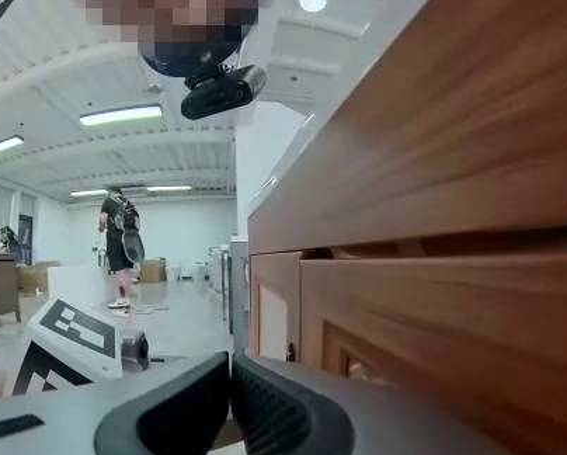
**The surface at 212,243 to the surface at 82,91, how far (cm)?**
Estimated: 458.0 cm.

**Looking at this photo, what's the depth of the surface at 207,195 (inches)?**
Estimated at 225.4 in.

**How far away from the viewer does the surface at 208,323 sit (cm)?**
207.7 cm, roughly.

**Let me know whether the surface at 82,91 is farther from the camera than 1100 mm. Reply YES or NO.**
YES.

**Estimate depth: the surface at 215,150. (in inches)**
Somewhere near 170.5 in.

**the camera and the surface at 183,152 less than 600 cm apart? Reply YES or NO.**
YES.

